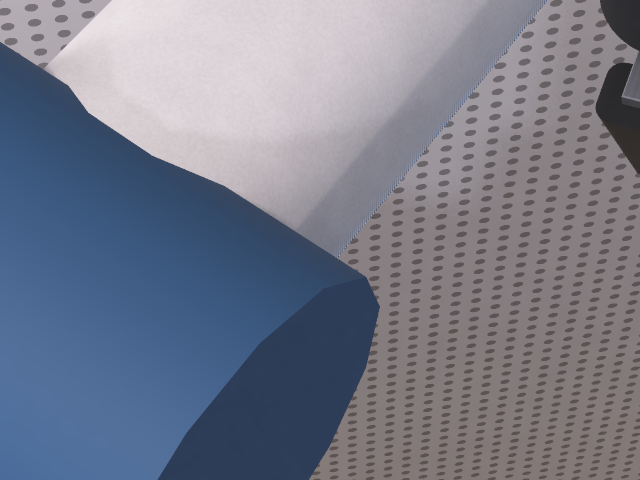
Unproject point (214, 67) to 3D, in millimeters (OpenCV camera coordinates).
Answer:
(-22, -35, 500)

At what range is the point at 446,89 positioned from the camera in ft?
1.790

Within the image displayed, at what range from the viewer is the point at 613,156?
1.282m

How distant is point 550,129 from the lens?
4.086ft

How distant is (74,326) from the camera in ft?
1.460

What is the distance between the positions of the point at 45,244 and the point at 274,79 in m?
0.075

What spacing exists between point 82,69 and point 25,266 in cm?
6.7

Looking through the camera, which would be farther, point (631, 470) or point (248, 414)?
point (631, 470)

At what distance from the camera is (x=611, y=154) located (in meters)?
1.280

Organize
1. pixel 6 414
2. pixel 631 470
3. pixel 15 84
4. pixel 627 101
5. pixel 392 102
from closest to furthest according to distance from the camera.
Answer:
pixel 6 414, pixel 15 84, pixel 392 102, pixel 627 101, pixel 631 470

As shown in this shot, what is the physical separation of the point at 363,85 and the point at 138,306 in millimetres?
95

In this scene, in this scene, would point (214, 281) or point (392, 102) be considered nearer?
point (214, 281)

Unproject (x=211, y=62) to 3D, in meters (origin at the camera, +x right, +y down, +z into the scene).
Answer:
(-0.022, -0.037, 0.501)

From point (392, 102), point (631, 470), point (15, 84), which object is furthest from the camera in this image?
point (631, 470)

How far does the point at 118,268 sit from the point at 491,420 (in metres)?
1.127

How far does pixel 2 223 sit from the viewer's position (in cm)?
45.5

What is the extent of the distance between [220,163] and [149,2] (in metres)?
0.048

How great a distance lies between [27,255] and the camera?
17.79 inches

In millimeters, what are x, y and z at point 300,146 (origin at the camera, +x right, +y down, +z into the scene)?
(-4, -19, 504)

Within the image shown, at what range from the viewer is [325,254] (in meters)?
0.479

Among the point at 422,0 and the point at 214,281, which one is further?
the point at 422,0

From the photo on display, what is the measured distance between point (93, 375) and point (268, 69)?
0.093m

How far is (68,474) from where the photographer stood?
1.444 ft
